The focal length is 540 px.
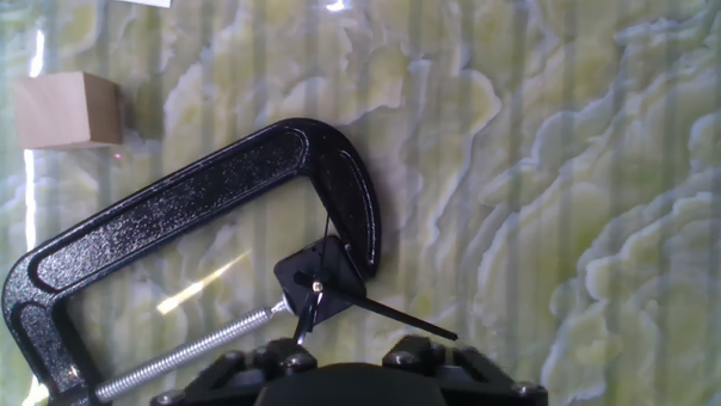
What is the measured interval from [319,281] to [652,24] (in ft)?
1.030

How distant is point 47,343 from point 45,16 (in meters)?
0.241

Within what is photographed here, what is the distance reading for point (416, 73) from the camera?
0.407m

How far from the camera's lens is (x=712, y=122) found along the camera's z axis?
41.2 cm

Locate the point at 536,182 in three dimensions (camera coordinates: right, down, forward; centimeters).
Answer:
(13.5, -1.6, 41.3)

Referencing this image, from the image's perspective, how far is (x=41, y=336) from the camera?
15.60 inches

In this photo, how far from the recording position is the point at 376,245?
39.7cm

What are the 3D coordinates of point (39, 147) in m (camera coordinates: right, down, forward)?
(-0.215, -0.037, 0.364)

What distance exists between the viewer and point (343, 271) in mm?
391

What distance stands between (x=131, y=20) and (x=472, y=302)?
33.4 cm

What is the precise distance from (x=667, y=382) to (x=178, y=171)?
41.0 centimetres

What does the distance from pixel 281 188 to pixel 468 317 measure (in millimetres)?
176

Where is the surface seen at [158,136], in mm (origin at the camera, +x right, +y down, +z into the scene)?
(-153, -50, 407)

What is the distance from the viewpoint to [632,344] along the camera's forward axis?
42.3cm

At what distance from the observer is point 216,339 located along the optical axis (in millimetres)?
399

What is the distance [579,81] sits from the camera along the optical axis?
0.409 m

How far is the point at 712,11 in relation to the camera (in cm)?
40.6

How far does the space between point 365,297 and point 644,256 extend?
0.217m
